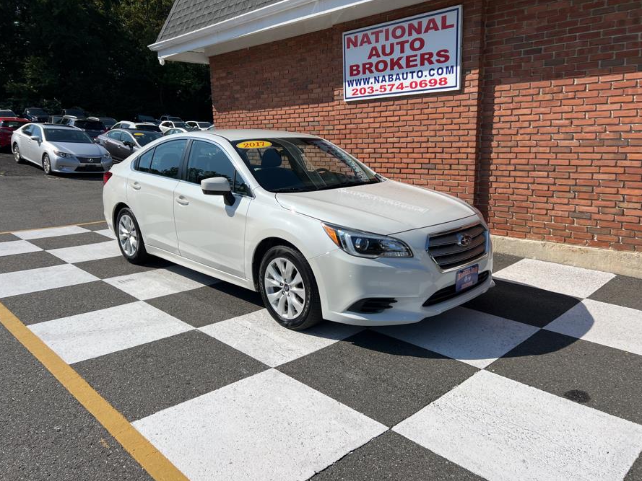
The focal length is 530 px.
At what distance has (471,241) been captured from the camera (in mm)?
4362

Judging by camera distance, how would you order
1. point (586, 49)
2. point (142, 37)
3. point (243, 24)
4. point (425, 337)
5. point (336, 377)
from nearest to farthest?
point (336, 377), point (425, 337), point (586, 49), point (243, 24), point (142, 37)

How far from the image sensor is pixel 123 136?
62.5 ft

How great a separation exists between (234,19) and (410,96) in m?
3.60

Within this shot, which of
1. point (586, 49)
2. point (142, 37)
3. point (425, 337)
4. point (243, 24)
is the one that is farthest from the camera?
point (142, 37)

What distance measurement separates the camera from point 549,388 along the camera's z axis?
3.46 m

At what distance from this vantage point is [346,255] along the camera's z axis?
3873mm

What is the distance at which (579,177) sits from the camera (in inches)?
247

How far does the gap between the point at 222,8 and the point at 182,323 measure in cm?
731

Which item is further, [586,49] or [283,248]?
[586,49]

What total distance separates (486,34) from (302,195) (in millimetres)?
3994

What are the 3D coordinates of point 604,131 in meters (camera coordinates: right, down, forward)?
(3.23, -1.24, 5.99)

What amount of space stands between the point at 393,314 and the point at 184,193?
256 cm

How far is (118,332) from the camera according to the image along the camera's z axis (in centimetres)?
439

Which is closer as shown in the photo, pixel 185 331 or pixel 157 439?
pixel 157 439

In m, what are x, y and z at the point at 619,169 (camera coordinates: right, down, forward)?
(3.37, -0.81, 5.93)

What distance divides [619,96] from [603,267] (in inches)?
76.0

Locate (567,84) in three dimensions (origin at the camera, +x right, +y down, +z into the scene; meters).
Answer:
(2.91, -1.85, 6.20)

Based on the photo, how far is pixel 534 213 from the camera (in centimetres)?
676

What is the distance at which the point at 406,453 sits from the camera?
278cm

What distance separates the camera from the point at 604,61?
19.4ft

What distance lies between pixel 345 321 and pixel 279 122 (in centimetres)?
684

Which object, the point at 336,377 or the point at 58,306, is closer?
the point at 336,377
